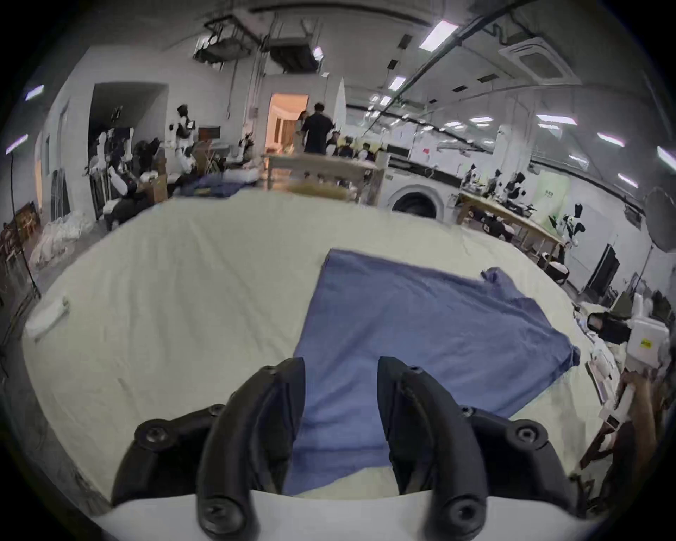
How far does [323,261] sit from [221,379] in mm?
306

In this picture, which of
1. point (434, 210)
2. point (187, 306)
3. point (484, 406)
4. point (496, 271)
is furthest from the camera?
point (434, 210)

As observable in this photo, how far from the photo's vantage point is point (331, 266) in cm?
41.4

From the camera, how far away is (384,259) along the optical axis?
467 mm

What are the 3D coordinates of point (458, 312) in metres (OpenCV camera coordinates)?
(0.241, 0.083, 0.352)

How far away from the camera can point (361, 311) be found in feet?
1.060

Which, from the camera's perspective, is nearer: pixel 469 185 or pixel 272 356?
pixel 272 356

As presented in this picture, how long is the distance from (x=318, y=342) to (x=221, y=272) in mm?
231

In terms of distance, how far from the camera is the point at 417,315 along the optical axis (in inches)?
13.06

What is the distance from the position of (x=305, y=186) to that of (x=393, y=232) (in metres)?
1.320

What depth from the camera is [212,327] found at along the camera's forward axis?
9.62 inches

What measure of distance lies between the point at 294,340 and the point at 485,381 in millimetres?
299

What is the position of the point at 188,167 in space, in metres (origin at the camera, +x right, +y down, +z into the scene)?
(-2.452, -1.695, 2.385)

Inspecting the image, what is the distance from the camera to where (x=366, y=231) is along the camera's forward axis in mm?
634

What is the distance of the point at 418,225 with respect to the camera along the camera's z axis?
0.813m

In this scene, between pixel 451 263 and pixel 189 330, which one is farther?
pixel 451 263

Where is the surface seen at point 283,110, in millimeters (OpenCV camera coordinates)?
(-1688, -4915, 4714)

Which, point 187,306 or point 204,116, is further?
point 204,116

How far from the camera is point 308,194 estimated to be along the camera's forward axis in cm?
153.2

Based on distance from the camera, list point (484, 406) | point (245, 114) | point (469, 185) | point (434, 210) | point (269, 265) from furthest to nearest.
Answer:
1. point (469, 185)
2. point (245, 114)
3. point (434, 210)
4. point (269, 265)
5. point (484, 406)

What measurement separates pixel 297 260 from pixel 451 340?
0.339m

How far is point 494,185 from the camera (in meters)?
3.872

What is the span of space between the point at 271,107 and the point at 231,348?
7.095 metres
